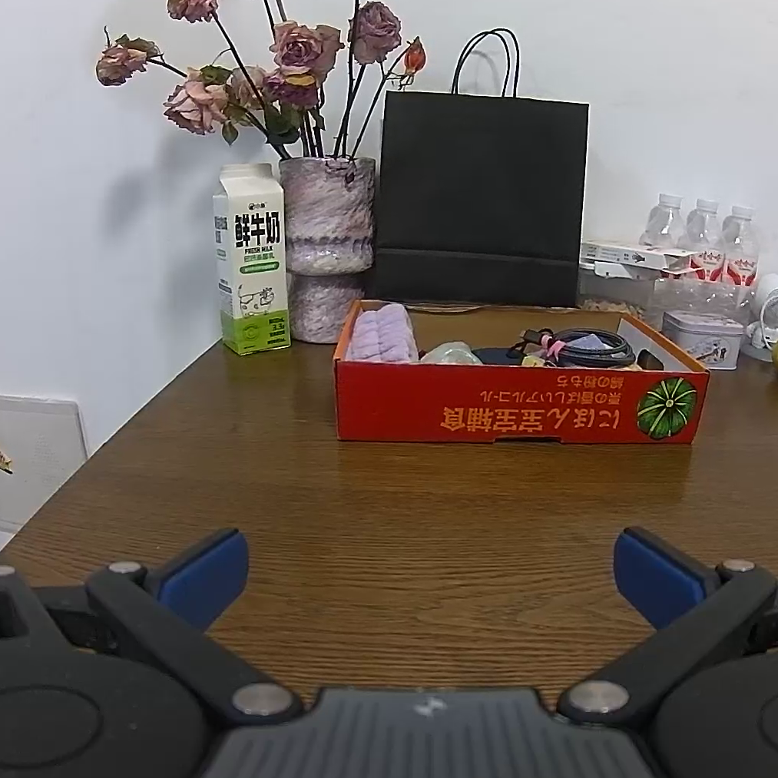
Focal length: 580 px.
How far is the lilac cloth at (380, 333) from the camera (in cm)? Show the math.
Actual size ≈ 5.8 cm
Edges: (352, 333), (412, 333)
Size in the image = 412 − 352 = 60 px
Depth = focal length × actual size ÷ size in the image = 580 × 5.8 ÷ 60 = 56.1 cm
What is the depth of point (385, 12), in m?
0.54
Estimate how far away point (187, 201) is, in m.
0.79
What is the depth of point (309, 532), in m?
0.36
